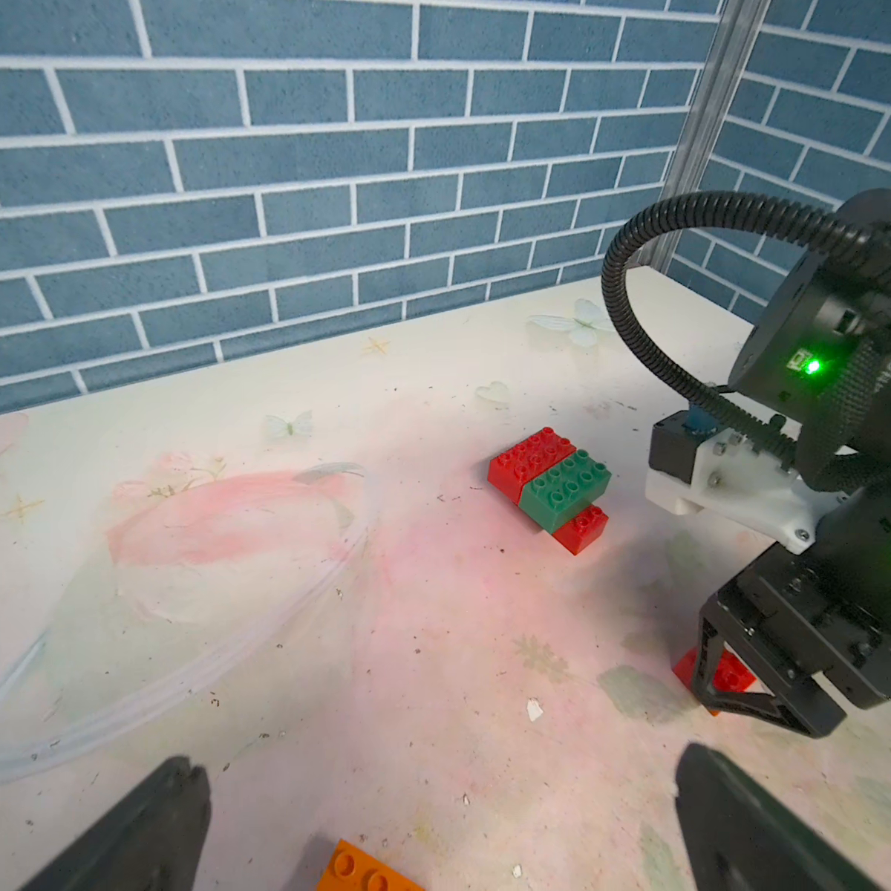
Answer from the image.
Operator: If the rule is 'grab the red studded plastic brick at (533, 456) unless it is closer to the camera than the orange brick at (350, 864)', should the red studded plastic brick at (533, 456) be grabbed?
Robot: Yes
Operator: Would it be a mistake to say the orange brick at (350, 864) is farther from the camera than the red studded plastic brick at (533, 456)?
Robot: Yes
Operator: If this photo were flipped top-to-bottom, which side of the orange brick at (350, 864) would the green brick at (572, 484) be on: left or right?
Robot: Right
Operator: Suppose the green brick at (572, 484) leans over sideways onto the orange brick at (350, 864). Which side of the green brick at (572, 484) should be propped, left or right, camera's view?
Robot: Left
